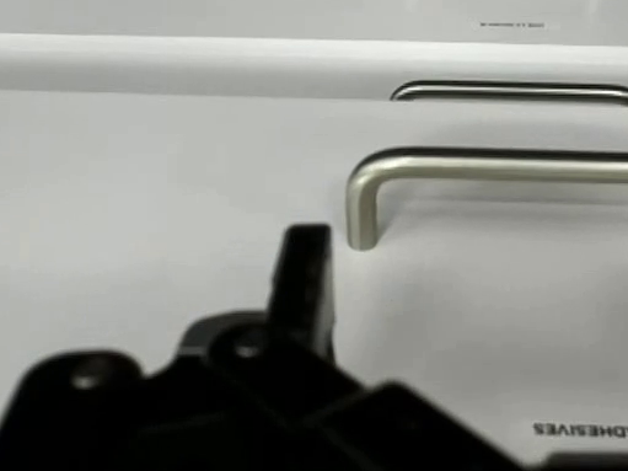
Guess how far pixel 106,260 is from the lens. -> Approximately 23.7 centimetres.
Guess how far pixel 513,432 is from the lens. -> Approximately 18.6 centimetres.
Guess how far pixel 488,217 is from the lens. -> Approximately 23.9 centimetres.
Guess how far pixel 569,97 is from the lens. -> Approximately 35.1 centimetres.
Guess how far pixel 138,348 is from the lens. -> Approximately 21.2 centimetres.
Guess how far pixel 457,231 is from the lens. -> Approximately 23.4 centimetres.
